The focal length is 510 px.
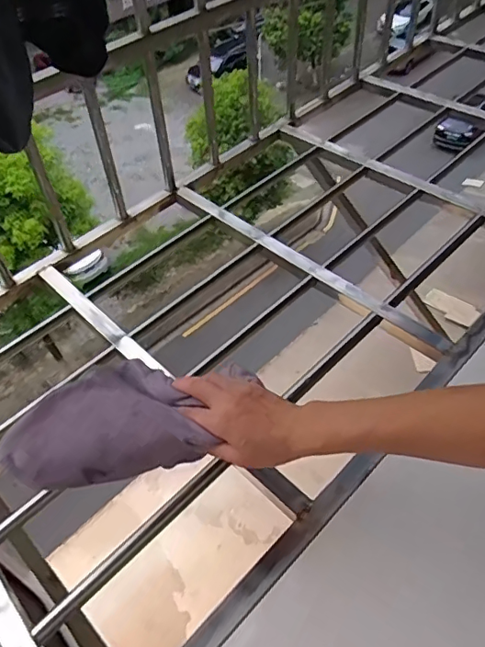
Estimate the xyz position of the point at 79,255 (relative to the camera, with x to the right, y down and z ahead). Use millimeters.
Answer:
(-278, -115, 850)

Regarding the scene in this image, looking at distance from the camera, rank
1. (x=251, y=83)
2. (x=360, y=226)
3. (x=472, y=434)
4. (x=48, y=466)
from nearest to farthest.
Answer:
(x=472, y=434)
(x=48, y=466)
(x=251, y=83)
(x=360, y=226)

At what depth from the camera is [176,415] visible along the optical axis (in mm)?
476

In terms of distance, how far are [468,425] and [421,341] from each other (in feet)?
1.05

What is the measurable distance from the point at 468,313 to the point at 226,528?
1.23 meters

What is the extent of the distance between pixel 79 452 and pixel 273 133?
78.9 centimetres

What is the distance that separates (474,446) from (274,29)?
2.842ft

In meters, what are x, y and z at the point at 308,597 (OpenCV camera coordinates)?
(0.060, 0.256, 0.502)

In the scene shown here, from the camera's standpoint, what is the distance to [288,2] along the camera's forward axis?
2.905ft

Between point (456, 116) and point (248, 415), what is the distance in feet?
2.87

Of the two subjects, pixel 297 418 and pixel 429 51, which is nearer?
pixel 297 418

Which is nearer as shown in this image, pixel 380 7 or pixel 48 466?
pixel 48 466

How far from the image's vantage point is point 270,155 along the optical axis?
1.04 m

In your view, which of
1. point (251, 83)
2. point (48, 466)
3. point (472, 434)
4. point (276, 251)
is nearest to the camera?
point (472, 434)

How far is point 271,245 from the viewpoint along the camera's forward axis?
31.81 inches

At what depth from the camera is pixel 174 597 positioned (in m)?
1.50

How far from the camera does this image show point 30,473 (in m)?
0.44

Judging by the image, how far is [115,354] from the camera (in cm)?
71.2

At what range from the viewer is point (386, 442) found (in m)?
0.41

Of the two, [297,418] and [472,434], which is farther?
[297,418]

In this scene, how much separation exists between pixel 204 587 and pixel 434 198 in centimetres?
123.9

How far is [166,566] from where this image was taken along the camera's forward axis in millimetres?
1546

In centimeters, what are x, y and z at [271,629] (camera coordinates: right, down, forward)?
(2.5, 27.8, 48.9)
